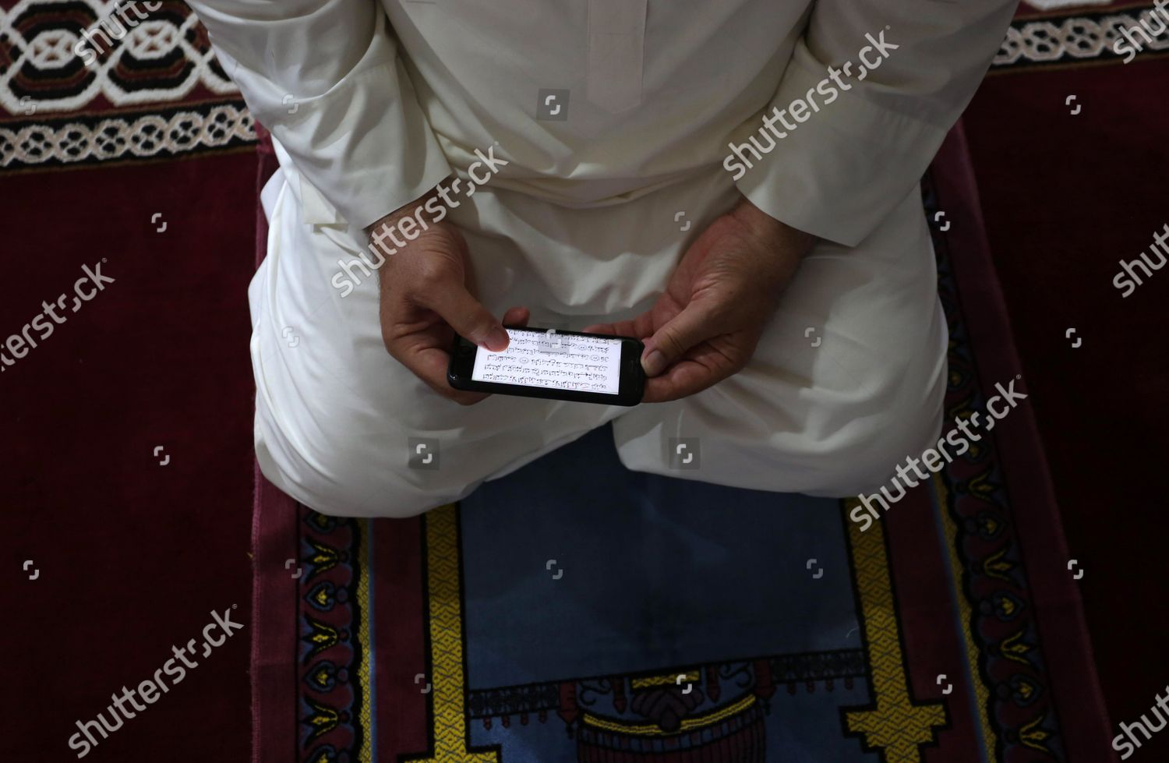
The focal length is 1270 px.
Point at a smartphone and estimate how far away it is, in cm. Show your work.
Pixel: (552, 366)
Edge pixels: (451, 364), (643, 371)
Apparent size = √((643 − 451)² + (371 − 364)²) = 192 px
Physical size ≈ 13.8 cm
Distance = focal length × physical size / apparent size = 1270 × 13.8 / 192 = 91.3 cm
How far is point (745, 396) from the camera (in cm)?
101.3
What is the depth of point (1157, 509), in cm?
116.2
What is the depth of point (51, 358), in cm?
122.0
